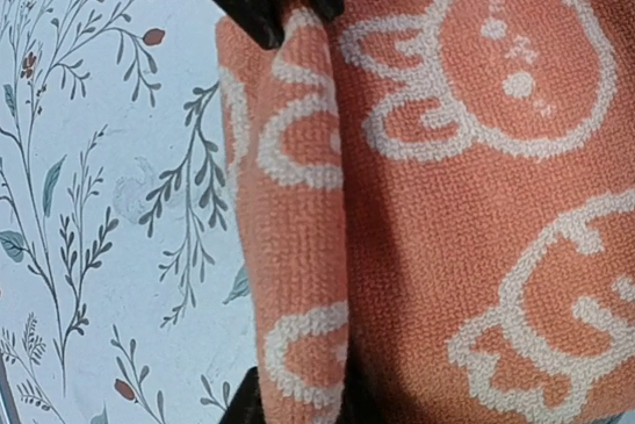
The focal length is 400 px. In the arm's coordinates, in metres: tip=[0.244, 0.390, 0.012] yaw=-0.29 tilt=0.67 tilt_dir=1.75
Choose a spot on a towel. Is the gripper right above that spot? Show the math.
Towel: at (446, 153)
Where the gripper would land: (310, 374)
Error right in the image: about 0.037 m
Error up in the image: about 0.055 m
Image right, in the arm's axes = (cos(yaw), sin(yaw)) = (cos(-0.29), sin(-0.29)) = (0.958, -0.286)
Image up, in the arm's axes = (-sin(yaw), cos(yaw)) = (0.286, 0.958)
Move = error right * image right + error up * image up = 0.037 * (0.958, -0.286) + 0.055 * (0.286, 0.958) = (0.051, 0.042) m
Target = tip + move = (0.244, 0.390) + (0.051, 0.042) = (0.295, 0.432) m
Distance to move = sqrt(0.051^2 + 0.042^2) = 0.066 m
Lined up (within 0.02 m)? 0.066 >= 0.02, so no
